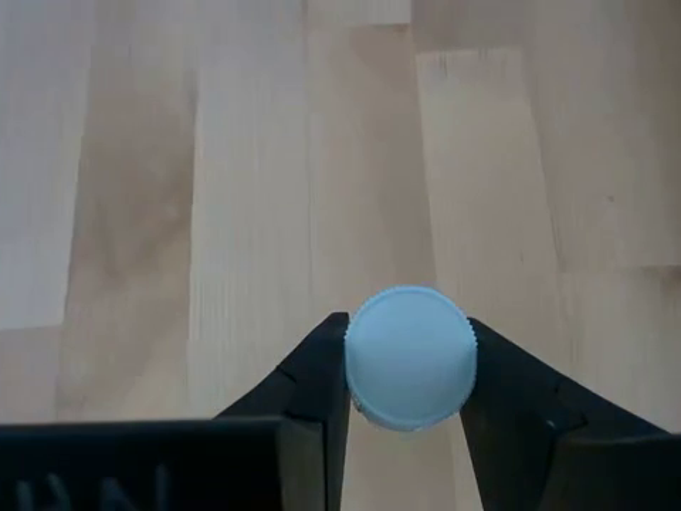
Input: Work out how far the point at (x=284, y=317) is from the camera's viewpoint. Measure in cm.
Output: 17.2
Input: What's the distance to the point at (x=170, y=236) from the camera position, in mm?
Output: 183
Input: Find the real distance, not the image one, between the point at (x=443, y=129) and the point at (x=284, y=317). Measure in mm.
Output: 98
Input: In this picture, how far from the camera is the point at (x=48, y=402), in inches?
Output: 6.7
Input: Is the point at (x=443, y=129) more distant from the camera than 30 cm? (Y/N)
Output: N
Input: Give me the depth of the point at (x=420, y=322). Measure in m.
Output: 0.089
